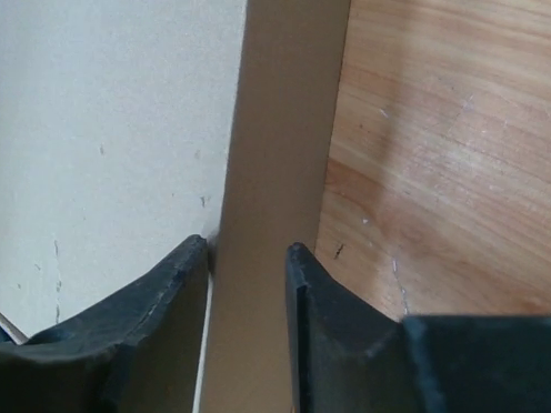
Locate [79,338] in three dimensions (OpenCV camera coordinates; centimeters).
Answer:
(-3.0, 2.0, 7.3)

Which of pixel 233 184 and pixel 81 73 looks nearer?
pixel 233 184

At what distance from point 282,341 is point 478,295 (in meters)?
0.074

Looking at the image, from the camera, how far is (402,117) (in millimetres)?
170

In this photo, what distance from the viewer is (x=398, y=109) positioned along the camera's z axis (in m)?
0.171

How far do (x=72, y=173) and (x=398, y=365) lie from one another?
0.625 ft

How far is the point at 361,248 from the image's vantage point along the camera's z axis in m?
0.184

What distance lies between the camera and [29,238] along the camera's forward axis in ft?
0.752

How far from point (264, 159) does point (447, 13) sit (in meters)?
0.078

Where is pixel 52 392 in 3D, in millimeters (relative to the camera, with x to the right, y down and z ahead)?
(-23, 19, 49)

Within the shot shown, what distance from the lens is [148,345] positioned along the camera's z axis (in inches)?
2.95

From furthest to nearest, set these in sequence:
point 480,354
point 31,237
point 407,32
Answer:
1. point 31,237
2. point 407,32
3. point 480,354

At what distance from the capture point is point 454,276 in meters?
0.161

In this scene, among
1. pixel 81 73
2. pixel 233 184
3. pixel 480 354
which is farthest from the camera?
pixel 81 73

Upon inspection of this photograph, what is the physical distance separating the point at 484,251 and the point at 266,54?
0.307 ft

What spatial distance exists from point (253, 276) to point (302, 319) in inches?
3.13

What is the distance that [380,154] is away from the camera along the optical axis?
0.176 m

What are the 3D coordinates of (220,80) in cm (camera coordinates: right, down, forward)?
(-1.7, -3.8, 14.2)

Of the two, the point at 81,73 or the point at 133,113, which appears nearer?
the point at 133,113

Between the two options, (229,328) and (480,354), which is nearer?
(480,354)

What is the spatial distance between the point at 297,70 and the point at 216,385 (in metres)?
0.109

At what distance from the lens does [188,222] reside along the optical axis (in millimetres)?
153

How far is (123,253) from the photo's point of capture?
0.581 ft
